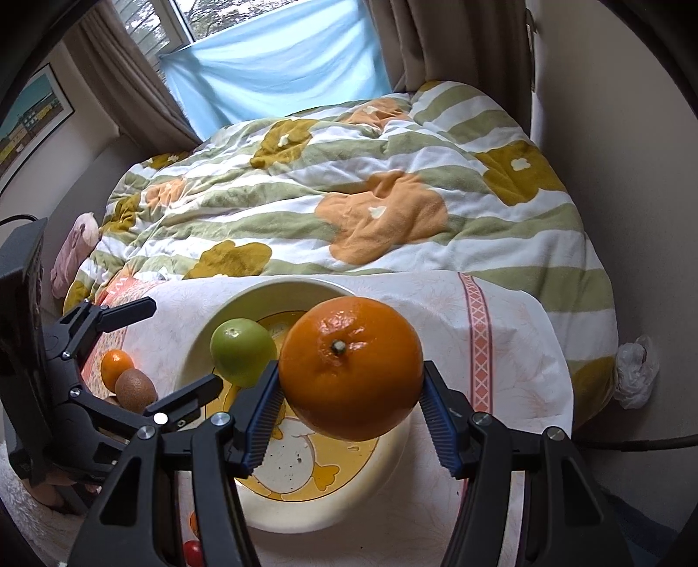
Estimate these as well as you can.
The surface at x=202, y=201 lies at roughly 71.1 cm from the camera.
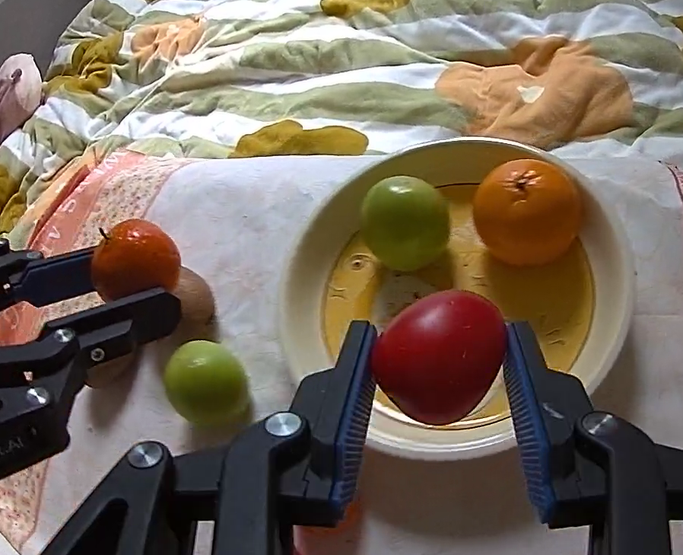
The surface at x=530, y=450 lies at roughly 7.8 cm from the camera.
